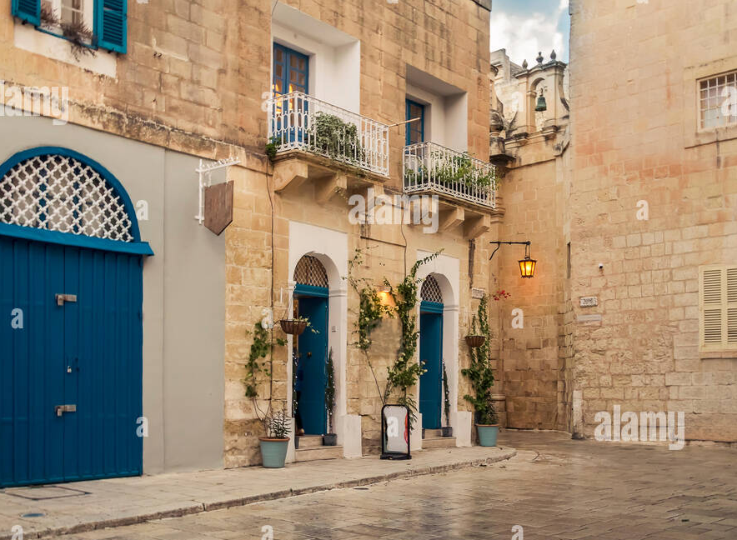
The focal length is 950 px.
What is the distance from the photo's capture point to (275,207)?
13.9m

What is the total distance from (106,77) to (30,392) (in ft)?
12.7

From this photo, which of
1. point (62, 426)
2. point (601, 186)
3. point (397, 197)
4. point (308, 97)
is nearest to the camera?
point (62, 426)

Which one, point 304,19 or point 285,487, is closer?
point 285,487

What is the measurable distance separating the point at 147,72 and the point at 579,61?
38.6 ft

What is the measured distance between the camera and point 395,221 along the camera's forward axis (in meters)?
16.4

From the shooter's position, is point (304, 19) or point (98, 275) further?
point (304, 19)

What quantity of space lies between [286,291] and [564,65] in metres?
14.3

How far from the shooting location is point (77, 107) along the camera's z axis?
36.9 ft

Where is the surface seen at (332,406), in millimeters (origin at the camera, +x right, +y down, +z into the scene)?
(-563, 2123, 14896)

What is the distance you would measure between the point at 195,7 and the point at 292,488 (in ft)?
21.3

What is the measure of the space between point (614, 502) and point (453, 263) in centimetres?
780

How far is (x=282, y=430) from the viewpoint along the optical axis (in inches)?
525

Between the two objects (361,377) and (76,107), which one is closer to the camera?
(76,107)

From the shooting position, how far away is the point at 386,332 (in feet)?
52.4

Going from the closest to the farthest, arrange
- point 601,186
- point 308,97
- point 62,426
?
point 62,426 < point 308,97 < point 601,186

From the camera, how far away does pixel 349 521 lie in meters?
9.23

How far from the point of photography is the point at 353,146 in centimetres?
1486

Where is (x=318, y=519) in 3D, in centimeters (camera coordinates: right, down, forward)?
(-48, 242, 930)

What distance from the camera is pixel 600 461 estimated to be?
15.8 metres

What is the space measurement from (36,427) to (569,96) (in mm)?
15351

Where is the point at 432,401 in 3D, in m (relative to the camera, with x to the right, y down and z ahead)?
(1.18, 2.42, 17.56)

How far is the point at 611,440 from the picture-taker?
19.9 meters
